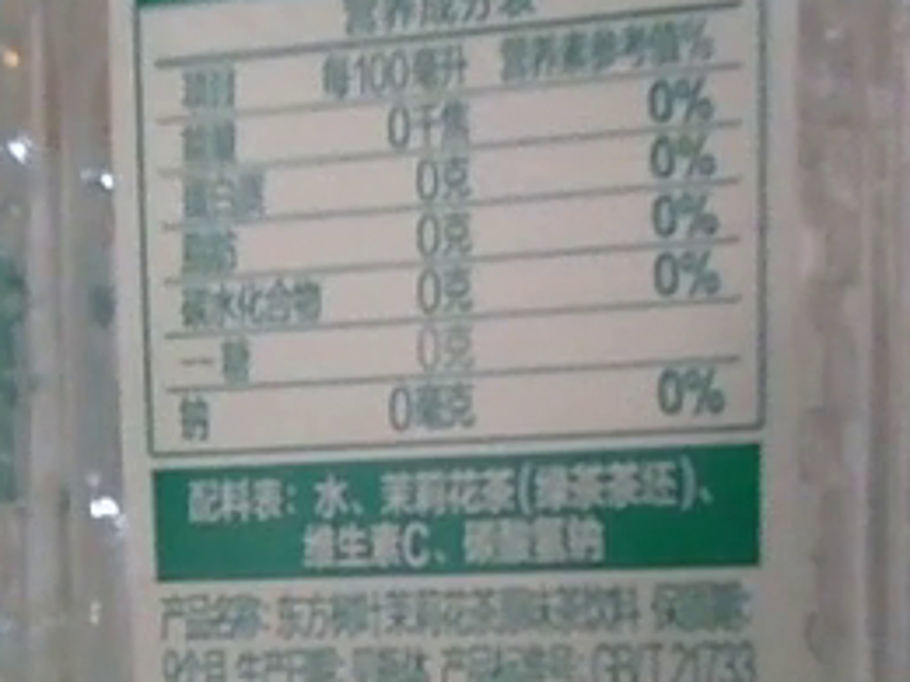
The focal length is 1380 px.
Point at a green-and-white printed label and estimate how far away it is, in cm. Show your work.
Position in the image: (456, 40)
Edge pixels: (142, 501), (793, 490)
Size in pixels = √((793 - 142)² + (501 - 490)²) = 651 px
Physical size ≈ 2.8 cm
Distance from the camera = focal length × physical size / size in pixels = 1380 × 2.8 / 651 = 5.9 cm
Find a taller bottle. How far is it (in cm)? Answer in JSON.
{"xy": [547, 624], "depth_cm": 5.6}
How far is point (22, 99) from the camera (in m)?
0.065
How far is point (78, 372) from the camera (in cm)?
6.3
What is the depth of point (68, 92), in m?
0.064
